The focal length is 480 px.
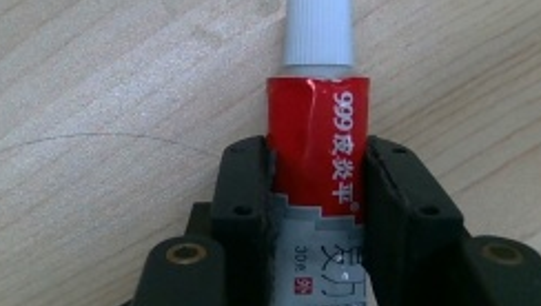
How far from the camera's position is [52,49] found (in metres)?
0.111

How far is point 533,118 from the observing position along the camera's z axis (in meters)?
0.119

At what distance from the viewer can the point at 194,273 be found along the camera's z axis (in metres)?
0.067

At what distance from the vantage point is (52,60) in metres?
0.111

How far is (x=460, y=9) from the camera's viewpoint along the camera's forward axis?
11.7 cm

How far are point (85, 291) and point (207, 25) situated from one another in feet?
0.230

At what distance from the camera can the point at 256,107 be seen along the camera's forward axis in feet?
0.378

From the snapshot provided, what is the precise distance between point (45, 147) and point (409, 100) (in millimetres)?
88

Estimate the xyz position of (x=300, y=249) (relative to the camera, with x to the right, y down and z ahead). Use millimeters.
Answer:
(6, 18, 90)

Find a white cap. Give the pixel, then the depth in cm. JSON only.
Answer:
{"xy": [318, 25], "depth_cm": 8.9}

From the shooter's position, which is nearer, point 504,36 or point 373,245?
point 373,245

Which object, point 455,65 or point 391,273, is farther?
point 455,65

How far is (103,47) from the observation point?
4.41 inches

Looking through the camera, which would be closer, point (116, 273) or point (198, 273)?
point (198, 273)

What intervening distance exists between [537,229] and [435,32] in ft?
0.182

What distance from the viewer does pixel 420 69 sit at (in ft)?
0.384

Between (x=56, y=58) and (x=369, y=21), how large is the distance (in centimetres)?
7.4

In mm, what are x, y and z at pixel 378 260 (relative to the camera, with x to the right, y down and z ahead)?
(19, 19, 87)
